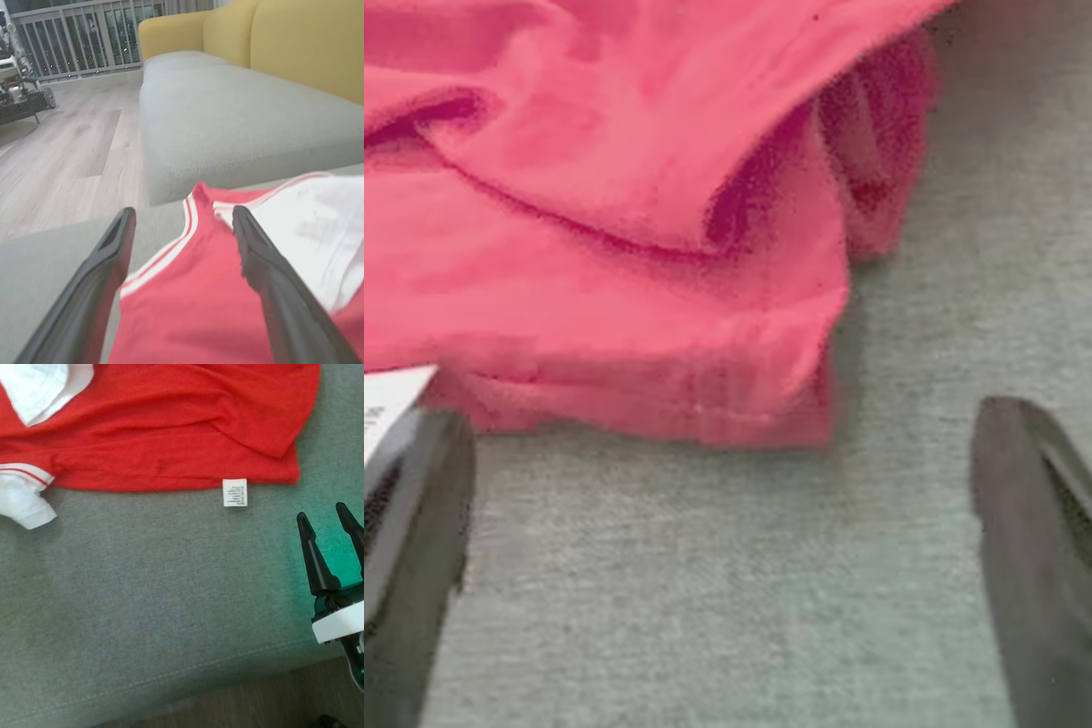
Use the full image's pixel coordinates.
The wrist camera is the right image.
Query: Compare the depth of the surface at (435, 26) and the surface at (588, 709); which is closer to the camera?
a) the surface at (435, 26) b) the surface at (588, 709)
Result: b)
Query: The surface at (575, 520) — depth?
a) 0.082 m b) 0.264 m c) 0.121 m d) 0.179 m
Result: d)
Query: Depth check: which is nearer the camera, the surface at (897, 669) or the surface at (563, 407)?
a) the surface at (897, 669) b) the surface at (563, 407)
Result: a)
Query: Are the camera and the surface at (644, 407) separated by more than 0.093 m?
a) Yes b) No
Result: a)
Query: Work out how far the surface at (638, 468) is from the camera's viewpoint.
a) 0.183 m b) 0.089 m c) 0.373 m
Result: a)
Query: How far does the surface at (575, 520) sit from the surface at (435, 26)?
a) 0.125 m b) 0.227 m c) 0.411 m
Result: a)
